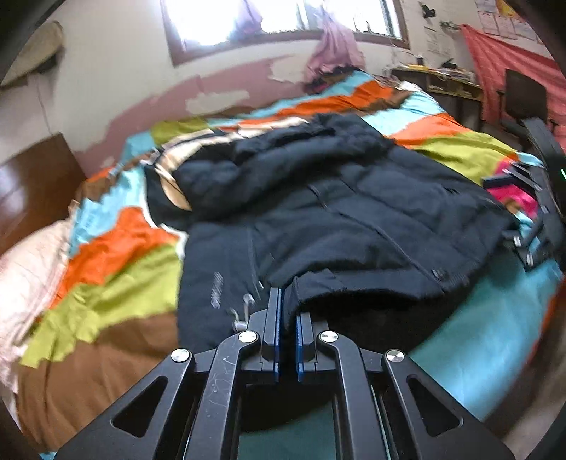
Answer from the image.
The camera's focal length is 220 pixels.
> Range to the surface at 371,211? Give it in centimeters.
26.7 centimeters
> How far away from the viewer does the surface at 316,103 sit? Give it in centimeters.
87.5 centimeters
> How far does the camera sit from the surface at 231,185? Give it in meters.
0.387 meters
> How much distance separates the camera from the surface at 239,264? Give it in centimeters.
24.7 centimeters
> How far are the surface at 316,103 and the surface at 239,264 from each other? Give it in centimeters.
93.8 centimeters
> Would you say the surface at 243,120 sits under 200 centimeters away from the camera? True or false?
true
